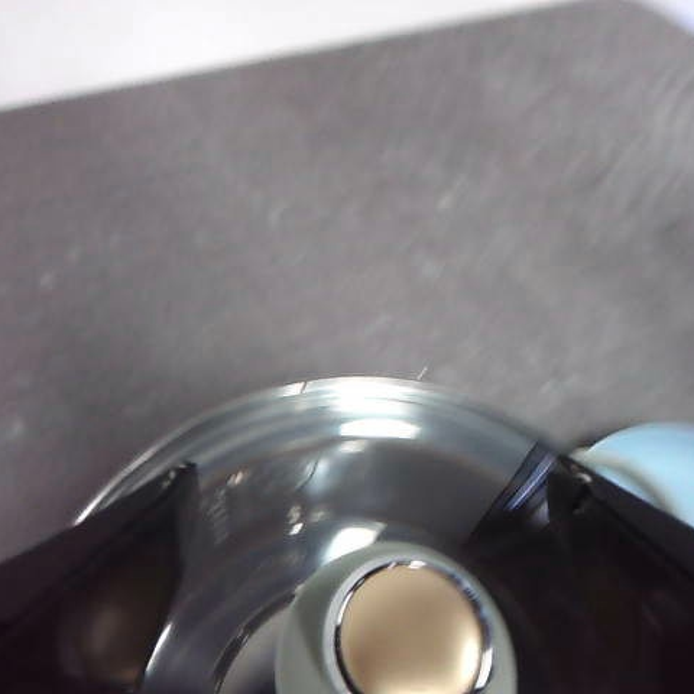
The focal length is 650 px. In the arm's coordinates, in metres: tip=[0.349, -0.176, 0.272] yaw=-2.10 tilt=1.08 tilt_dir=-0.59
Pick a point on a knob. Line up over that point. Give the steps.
Knob: at (408, 636)
Spot straight below the gripper: (352, 593)
Offset right in the image ≈ 0.015 m
Offset up in the image ≈ -0.011 m
Image right, in the arm's axes = (cos(yaw), sin(yaw)) = (cos(-2.10), sin(-2.10)) = (-0.505, -0.863)
Image up, in the arm's axes = (-sin(yaw), cos(yaw)) = (0.863, -0.505)
Move = offset right × image right + offset up × image up = 0.015 × (-0.505, -0.863) + (-0.011) × (0.863, -0.505) = (-0.017, -0.007) m
Target = tip + move = (0.349, -0.176) + (-0.017, -0.007) = (0.332, -0.183) m
Length of the move = √((-0.017)² + (-0.007)²) = 0.018 m
Lined up already (within 0.02 m)? 0.018 < 0.02, so yes
